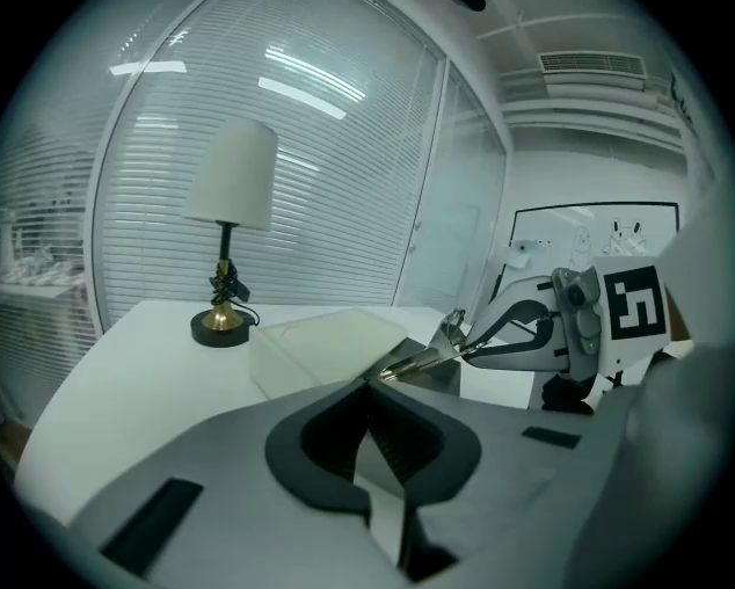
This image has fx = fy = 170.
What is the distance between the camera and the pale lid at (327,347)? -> 22.1 cm
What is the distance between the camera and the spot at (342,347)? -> 23.1 cm
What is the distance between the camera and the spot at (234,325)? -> 28.4 cm
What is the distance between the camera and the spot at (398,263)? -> 74.6 cm
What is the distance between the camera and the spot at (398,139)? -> 54.9 cm
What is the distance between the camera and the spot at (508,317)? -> 14.4 cm
